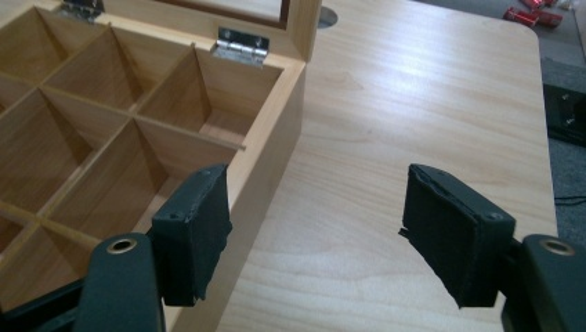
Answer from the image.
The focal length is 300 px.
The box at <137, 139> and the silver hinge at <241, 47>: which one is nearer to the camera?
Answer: the box
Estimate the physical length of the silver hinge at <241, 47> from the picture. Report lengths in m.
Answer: around 0.038 m
